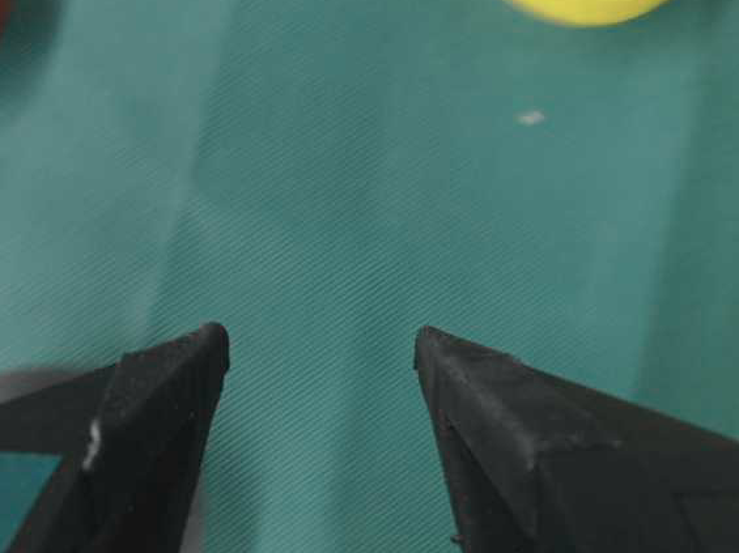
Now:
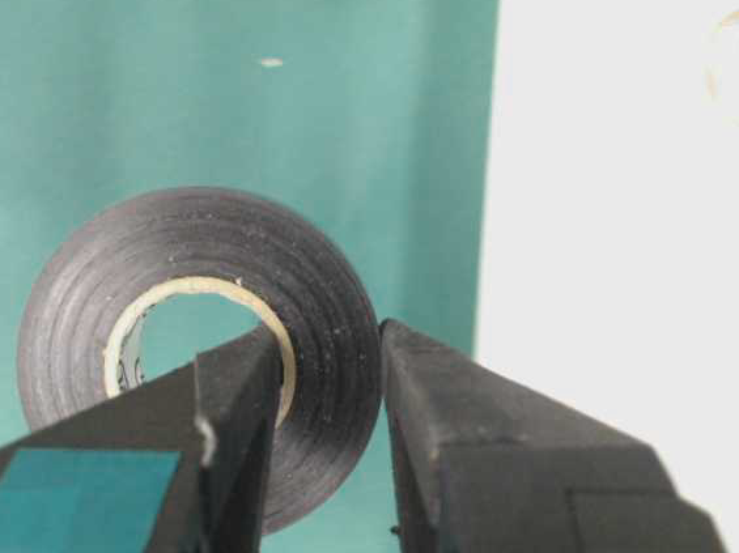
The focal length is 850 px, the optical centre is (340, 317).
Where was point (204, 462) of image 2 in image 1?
on the gripper
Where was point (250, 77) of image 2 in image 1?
[512, 128]
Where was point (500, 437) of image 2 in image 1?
on the gripper
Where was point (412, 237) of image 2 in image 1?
[651, 324]
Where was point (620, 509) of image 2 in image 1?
on the gripper
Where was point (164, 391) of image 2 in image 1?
on the gripper
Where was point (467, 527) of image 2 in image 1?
on the gripper
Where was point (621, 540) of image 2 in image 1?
on the gripper
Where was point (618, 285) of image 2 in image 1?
out of view
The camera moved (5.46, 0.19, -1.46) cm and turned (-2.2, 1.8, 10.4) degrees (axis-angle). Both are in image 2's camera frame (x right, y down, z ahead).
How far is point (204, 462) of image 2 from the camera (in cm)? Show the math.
Same point in image 1: it moves with the camera, so can't triangulate
Depth: about 9.0 cm
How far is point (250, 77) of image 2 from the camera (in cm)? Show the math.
Same point in image 1: (512, 128)
Lens distortion: small
Corrected for the turn = (512, 128) rotated by (2.2, -1.8, -10.4) degrees = (446, 69)
Disparity in x = 446 - 250 = 196 px
Pixels from centre = 446 - 340 = 106 px
Depth = (focal length * move right - pixels from centre * move ahead) / disparity = (850 * 5.46 - 106 * (-1.46)) / 196 = (4641 - (-154.76)) / 196 = 4795.76 / 196 = 24.5 cm
